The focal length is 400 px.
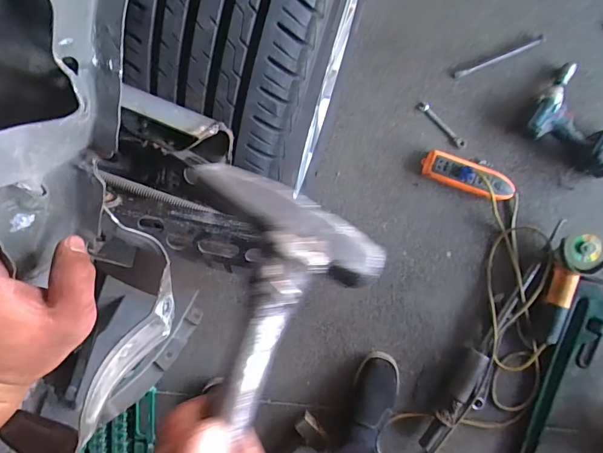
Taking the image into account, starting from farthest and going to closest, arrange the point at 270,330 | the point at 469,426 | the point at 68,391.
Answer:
the point at 469,426 > the point at 68,391 > the point at 270,330

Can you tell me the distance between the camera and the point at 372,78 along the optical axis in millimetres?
1033

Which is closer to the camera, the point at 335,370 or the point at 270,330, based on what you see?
the point at 270,330

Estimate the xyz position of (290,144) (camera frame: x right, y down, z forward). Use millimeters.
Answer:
(-12, -89, 437)

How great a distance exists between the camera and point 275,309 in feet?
0.688

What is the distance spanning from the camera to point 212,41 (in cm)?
38.2

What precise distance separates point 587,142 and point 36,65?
1186 mm

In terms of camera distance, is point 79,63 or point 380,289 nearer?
point 79,63

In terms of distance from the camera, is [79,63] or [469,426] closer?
[79,63]

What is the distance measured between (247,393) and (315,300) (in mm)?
857

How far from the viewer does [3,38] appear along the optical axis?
23.0 centimetres

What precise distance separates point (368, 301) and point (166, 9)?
81.9 centimetres

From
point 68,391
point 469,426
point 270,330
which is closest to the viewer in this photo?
point 270,330

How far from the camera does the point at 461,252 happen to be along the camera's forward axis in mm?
1034

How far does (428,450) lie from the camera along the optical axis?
996mm

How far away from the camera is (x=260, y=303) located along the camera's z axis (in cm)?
20.8

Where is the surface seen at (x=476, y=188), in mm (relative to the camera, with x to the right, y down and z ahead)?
(439, -97, 1010)

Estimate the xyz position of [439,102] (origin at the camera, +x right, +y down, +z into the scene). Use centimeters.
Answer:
(36.3, -32.7, 105.7)

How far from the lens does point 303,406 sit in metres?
1.044

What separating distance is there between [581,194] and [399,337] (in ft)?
1.951

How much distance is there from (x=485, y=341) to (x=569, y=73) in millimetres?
721

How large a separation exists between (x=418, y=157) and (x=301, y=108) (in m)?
0.705

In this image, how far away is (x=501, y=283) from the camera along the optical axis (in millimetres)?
1009
